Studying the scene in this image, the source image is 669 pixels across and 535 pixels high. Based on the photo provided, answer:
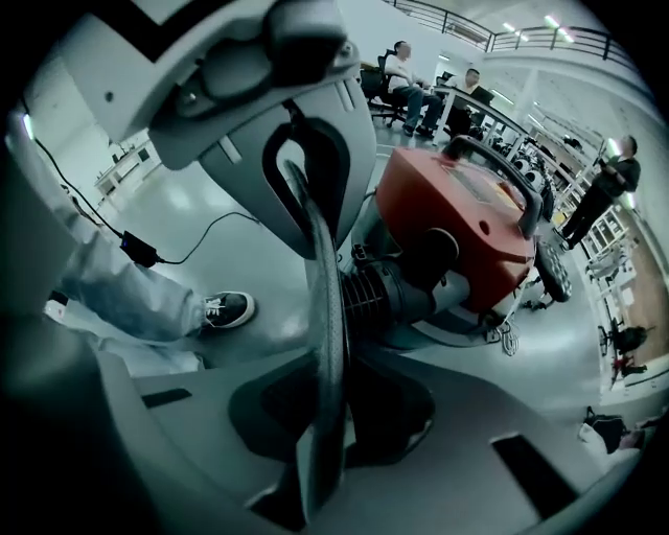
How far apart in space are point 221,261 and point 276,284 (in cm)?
25.2

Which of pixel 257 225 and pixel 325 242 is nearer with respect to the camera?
pixel 325 242

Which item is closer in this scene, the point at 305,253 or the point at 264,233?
the point at 305,253

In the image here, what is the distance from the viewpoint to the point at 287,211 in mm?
75

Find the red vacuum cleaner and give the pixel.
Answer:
(461,219)

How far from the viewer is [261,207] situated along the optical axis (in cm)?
6.9

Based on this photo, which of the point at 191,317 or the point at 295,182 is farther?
the point at 191,317

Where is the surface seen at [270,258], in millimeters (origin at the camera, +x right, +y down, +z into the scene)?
(-230, -24, 527)

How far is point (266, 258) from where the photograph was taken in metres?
0.53

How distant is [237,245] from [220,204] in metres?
0.33

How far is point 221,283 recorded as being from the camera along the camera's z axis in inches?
18.71

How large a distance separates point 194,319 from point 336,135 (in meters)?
0.51

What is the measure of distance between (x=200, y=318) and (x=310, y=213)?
0.48 m

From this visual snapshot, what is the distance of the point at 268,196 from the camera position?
2.65 inches

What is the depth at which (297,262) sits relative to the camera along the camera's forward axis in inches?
20.66

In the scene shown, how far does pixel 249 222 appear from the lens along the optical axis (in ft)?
1.98

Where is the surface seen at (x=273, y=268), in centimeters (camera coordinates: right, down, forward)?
(-21.2, 0.8, 51.2)

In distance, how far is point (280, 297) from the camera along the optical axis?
468 mm

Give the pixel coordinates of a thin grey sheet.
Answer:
(321,302)
